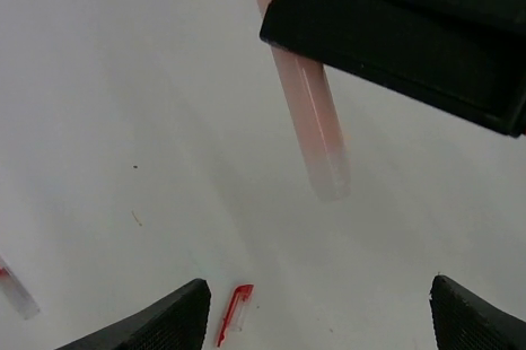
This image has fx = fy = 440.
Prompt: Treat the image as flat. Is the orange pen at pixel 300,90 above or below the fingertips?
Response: Above

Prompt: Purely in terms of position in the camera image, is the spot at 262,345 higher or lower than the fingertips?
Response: Lower

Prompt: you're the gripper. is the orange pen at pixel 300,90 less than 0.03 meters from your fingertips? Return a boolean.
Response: False

